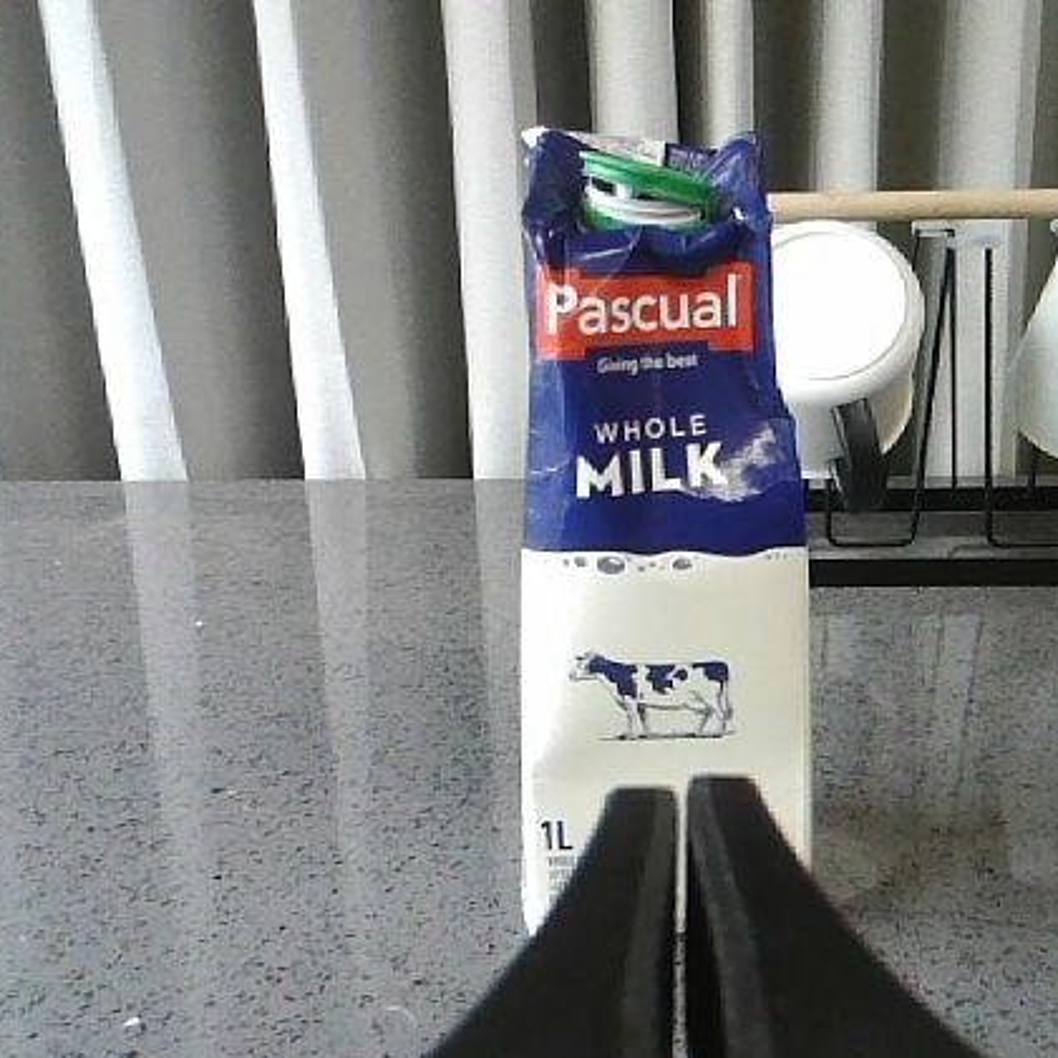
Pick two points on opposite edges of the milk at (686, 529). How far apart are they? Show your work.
Actual size ≈ 6.4 cm
Edges: (525, 529), (804, 529)
Size in pixels = 804 - 525 = 279 px
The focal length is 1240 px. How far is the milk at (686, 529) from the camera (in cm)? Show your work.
Depth = focal length * actual size / size in pixels = 1240 * 6.4 / 279 = 28.4 cm
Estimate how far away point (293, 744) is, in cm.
43.0
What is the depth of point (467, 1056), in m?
0.070
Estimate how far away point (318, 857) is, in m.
0.363
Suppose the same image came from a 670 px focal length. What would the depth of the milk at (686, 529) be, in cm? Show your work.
Depth = focal length * actual size / size in pixels = 670 * 6.4 / 279 = 15.4 cm
